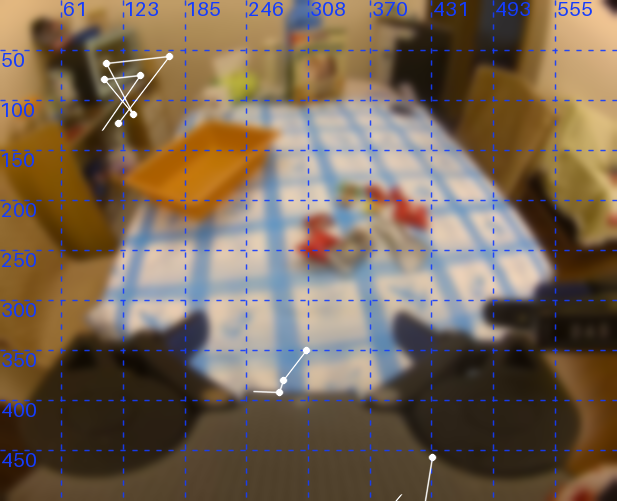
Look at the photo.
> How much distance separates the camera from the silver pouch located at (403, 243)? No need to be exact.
41 cm
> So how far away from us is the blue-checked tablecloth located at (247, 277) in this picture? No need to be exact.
40 cm
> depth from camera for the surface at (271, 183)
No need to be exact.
55 cm
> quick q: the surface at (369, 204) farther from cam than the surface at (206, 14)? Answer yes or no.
No
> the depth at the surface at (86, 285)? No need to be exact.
76 cm
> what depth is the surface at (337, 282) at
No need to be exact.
39 cm
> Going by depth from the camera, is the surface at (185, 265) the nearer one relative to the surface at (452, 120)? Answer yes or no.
Yes
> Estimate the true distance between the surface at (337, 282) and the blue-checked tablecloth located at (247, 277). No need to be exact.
12 cm
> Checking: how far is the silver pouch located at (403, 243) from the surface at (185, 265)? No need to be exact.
33 cm
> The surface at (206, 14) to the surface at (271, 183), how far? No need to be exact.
124 cm
